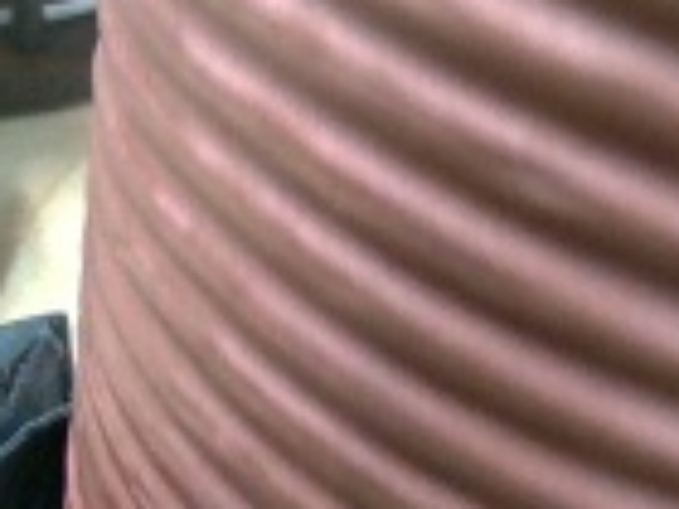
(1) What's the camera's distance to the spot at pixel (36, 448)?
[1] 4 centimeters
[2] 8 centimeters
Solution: [2] 8 centimeters
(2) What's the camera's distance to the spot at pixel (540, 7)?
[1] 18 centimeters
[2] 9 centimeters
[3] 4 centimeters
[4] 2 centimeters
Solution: [3] 4 centimeters
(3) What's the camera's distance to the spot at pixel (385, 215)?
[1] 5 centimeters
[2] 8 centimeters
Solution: [1] 5 centimeters
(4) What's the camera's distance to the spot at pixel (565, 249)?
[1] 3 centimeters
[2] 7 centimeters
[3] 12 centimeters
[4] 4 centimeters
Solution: [4] 4 centimeters
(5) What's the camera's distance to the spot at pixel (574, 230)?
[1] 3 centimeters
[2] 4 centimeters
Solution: [2] 4 centimeters
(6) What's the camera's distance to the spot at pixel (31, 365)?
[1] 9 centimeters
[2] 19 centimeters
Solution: [1] 9 centimeters
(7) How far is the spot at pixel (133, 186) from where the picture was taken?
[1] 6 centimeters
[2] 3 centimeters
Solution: [1] 6 centimeters
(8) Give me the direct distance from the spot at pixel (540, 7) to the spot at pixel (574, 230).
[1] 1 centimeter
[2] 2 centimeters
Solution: [1] 1 centimeter
